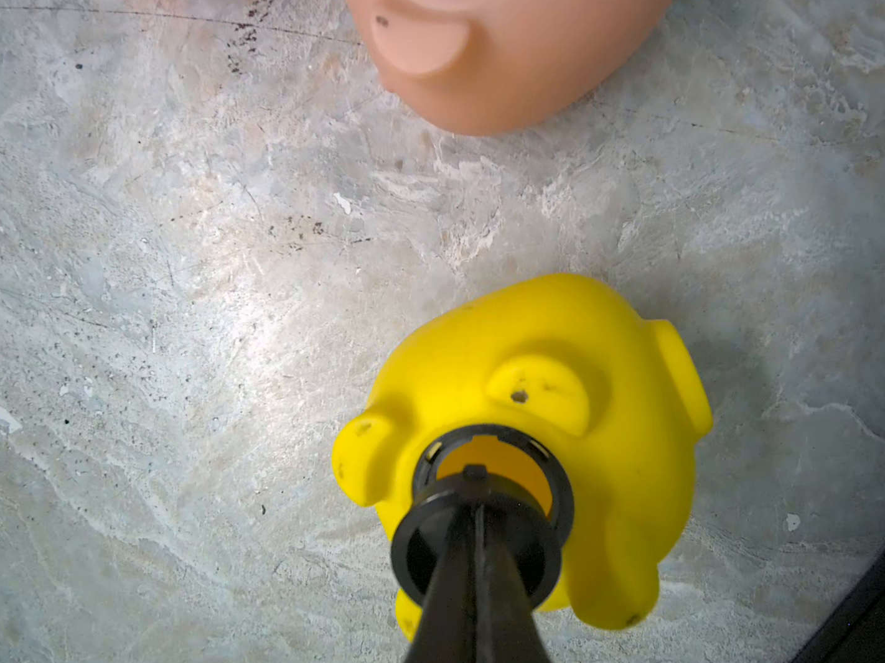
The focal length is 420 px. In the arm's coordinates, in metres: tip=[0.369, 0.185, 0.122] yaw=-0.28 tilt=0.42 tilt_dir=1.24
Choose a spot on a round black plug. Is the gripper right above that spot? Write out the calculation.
Round black plug: pixel (423, 545)
Where the gripper would land: (464, 385)
Offset right in the image ≈ -0.010 m
Offset up in the image ≈ -0.001 m
Image right, in the arm's axes = (cos(yaw), sin(yaw)) = (cos(-0.28), sin(-0.28)) = (0.961, -0.276)
Image up, in the arm's axes = (-sin(yaw), cos(yaw)) = (0.276, 0.961)
Move = offset right · image right + offset up · image up = -0.010 · (0.961, -0.276) + (-0.001) · (0.276, 0.961) = (-0.010, 0.002) m
Goal = tip + move = (0.369, 0.185) + (-0.010, 0.002) = (0.359, 0.187) m
Length of the move = √((-0.010)² + 0.002²) = 0.010 m
Lined up (within 0.02 m)? 0.010 < 0.02, so yes
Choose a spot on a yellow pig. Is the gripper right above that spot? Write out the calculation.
Yellow pig: pixel (623, 442)
Where the gripper would land: (464, 385)
Offset right in the image ≈ 0.044 m
Offset up in the image ≈ 0.011 m, ignoring height (the point only appears below the landing spot because of the viewpoint)
Image right, in the arm's axes = (cos(yaw), sin(yaw)) = (cos(-0.28), sin(-0.28)) = (0.961, -0.276)
Image up, in the arm's axes = (-sin(yaw), cos(yaw)) = (0.276, 0.961)
Move = offset right · image right + offset up · image up = 0.044 · (0.961, -0.276) + 0.011 · (0.276, 0.961) = (0.045, -0.002) m
Goal = tip + move = (0.369, 0.185) + (0.045, -0.002) = (0.414, 0.183) m
Length of the move = √(0.045² + (-0.002)²) = 0.045 m
Lined up (within 0.02 m)? 0.045 ≥ 0.02, so no
